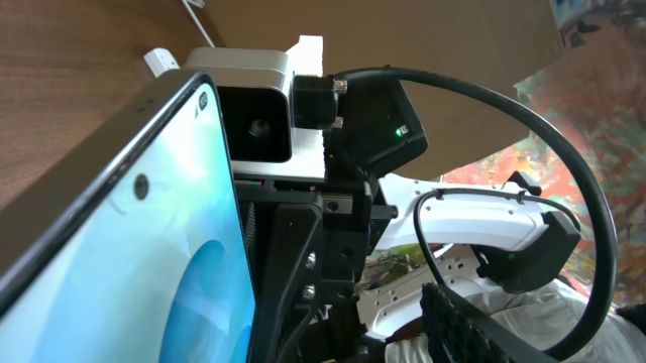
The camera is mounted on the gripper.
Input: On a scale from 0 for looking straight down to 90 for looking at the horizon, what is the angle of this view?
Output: 75°
